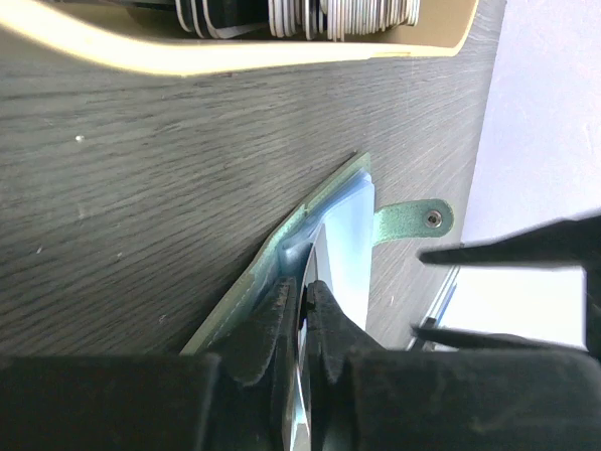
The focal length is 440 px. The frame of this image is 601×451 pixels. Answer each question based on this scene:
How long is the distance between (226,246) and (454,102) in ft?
1.029

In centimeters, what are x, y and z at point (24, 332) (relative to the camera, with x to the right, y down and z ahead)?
(-4.9, 1.9, 7.7)

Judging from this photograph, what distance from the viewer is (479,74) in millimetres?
469

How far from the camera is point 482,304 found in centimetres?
70.8

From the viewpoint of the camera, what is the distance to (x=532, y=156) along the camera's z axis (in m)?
0.593

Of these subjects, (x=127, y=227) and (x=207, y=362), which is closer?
(x=207, y=362)

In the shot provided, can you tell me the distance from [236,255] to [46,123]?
67 mm

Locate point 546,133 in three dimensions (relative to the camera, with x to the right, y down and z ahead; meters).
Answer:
(0.327, -0.123, 0.574)

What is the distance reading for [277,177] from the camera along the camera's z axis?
0.143 metres

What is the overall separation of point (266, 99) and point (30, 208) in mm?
74

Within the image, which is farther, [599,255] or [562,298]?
[562,298]

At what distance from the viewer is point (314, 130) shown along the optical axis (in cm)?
15.9

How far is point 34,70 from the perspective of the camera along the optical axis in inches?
2.76

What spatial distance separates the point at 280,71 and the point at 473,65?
0.357 meters

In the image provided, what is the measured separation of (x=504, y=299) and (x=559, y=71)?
1.128 ft

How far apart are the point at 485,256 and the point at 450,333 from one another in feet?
0.118

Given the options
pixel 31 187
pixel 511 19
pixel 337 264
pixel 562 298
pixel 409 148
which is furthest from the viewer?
pixel 562 298

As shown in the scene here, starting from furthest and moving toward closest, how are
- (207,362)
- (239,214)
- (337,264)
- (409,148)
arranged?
1. (409,148)
2. (337,264)
3. (239,214)
4. (207,362)

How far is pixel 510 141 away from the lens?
59.8cm

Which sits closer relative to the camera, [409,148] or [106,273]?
[106,273]

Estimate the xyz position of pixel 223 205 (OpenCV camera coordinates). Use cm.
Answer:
(-2.1, -0.5, 12.1)

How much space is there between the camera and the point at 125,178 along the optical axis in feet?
0.295

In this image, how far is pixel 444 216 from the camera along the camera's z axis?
22.5 cm
